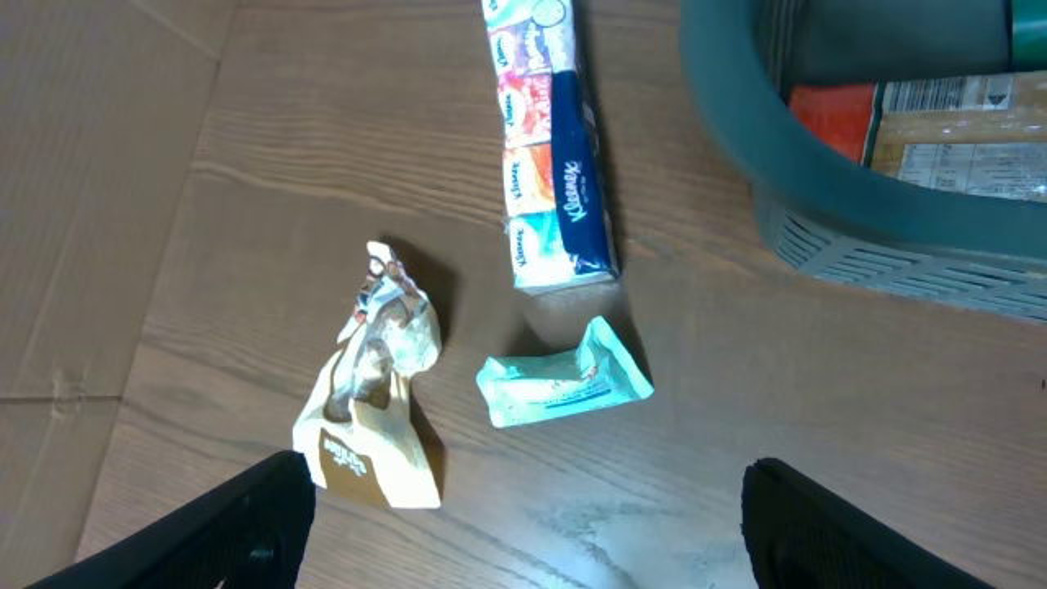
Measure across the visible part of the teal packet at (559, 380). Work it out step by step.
True size ≈ 11.6 cm
Edge pixels: (487, 407), (630, 354)
Size in the image = √((630 − 487)² + (407 − 354)²) = 153 px
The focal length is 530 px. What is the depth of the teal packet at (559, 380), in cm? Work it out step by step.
Depth = focal length × true size / size in the image = 530 × 11.6 / 153 = 40.2 cm
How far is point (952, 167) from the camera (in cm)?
28.9
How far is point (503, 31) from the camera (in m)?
0.423
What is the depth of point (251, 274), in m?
0.537
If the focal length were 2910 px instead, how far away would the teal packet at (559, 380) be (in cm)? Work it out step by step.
Depth = focal length × true size / size in the image = 2910 × 11.6 / 153 = 220.6 cm
